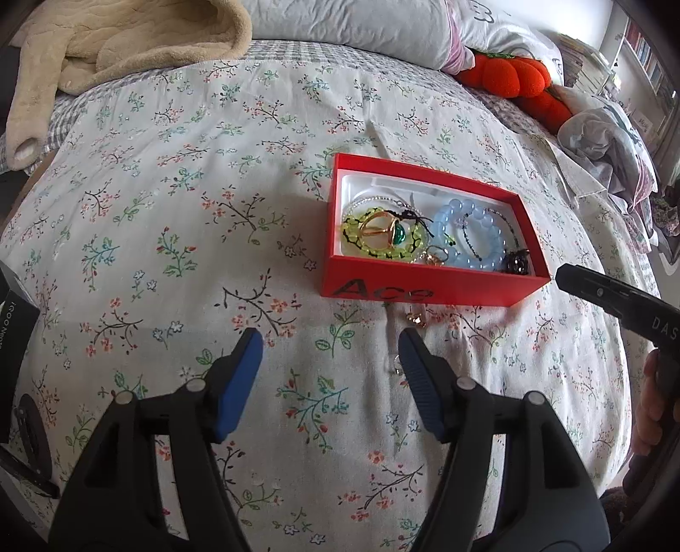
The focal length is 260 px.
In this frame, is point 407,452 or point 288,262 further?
point 288,262

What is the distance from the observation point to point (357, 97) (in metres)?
0.326

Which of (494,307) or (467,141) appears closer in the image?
(494,307)

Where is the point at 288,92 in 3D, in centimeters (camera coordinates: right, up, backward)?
(-5.7, 25.1, -31.1)

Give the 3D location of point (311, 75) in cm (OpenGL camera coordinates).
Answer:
(-2.5, 28.5, -31.1)

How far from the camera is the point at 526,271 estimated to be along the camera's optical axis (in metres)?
0.166

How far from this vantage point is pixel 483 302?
0.190 metres

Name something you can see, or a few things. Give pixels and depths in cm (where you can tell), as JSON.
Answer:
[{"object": "red box", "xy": [425, 291], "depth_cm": 17.2}, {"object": "silver ring", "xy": [398, 365]}, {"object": "yellow-green bracelet", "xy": [383, 251]}]

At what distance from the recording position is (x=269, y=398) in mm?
145

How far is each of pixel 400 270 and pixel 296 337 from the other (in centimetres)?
7.8

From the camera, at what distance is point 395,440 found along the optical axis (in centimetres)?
14.1

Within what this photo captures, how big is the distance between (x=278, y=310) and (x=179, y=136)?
0.864 feet

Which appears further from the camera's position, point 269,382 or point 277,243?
point 277,243

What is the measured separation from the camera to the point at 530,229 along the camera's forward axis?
17.7 centimetres

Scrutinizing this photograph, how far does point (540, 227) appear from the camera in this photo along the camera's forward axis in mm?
270

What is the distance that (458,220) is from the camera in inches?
7.45

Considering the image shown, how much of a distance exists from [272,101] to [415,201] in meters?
0.261

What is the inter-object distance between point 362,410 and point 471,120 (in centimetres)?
46.8
